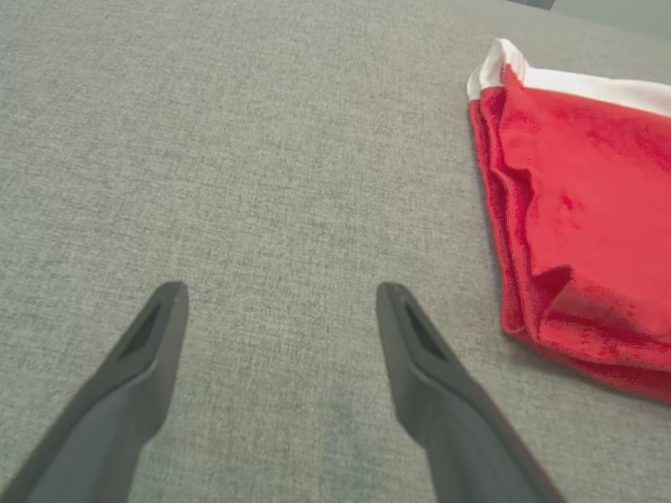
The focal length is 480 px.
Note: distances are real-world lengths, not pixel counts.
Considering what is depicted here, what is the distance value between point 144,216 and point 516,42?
233 mm

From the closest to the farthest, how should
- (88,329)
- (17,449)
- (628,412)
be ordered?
(17,449) < (88,329) < (628,412)

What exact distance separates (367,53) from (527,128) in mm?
86

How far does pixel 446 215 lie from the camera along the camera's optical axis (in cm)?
17.4

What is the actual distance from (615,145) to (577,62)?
0.311 ft

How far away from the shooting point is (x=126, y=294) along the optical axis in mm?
128

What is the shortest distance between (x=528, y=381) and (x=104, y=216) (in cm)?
13.5

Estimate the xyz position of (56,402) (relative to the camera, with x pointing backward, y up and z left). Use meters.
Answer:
(-0.107, -0.037, 0.068)

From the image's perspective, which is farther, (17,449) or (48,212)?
(48,212)

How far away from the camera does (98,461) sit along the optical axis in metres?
0.064

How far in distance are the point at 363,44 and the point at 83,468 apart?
0.232 m

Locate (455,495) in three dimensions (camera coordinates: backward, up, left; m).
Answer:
(-0.073, -0.037, -0.018)

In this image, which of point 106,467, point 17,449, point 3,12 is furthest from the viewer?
point 3,12

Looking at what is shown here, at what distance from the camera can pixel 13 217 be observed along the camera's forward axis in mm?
135

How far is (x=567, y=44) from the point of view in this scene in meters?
0.294

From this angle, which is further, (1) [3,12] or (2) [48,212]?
(1) [3,12]

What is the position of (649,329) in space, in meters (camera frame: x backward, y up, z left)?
(-0.147, -0.023, -0.090)

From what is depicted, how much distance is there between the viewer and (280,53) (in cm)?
22.3

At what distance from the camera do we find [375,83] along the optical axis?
22.1 centimetres

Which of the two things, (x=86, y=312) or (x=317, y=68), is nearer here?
(x=86, y=312)

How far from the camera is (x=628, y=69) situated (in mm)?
286

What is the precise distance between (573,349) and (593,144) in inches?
3.93

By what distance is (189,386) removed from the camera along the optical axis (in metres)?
0.117
